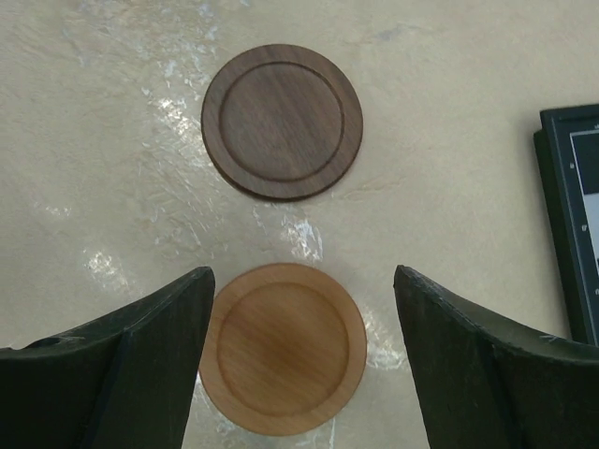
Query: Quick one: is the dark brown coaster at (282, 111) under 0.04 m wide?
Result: no
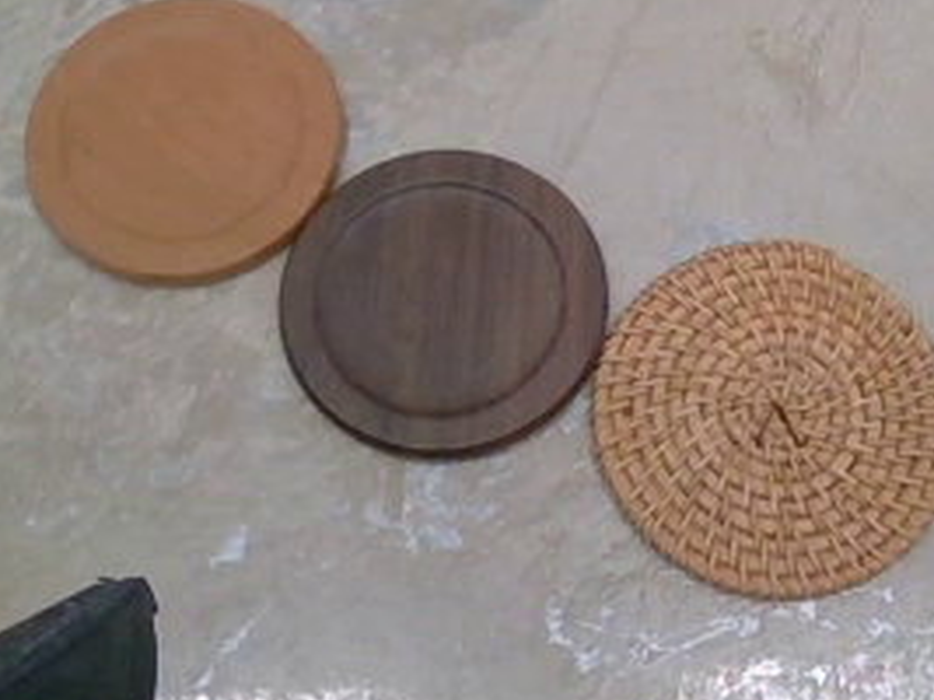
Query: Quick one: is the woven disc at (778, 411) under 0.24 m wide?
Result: yes
